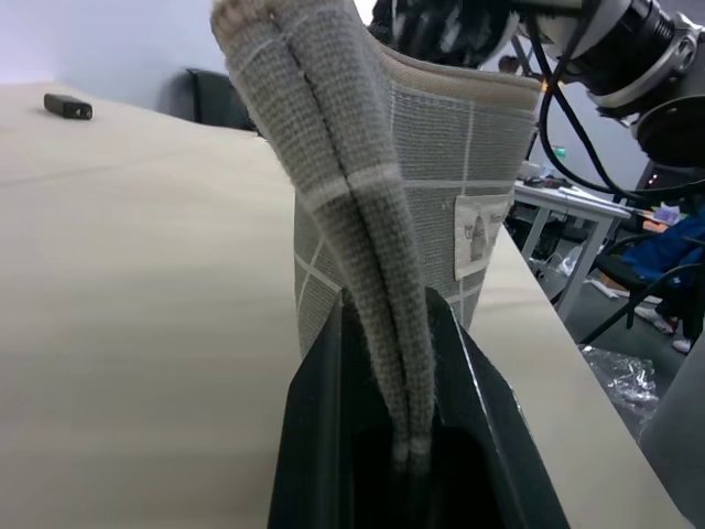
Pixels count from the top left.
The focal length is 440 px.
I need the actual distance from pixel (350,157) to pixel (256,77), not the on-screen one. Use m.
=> 0.017 meters
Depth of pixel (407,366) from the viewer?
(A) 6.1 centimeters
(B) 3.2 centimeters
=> (A) 6.1 centimeters
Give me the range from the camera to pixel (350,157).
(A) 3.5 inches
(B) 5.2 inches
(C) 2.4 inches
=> (C) 2.4 inches
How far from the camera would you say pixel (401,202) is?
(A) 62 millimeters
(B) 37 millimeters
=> (A) 62 millimeters
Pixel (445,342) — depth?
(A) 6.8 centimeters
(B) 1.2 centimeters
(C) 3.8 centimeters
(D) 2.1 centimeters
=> (A) 6.8 centimeters
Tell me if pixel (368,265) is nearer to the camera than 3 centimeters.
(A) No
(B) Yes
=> (A) No
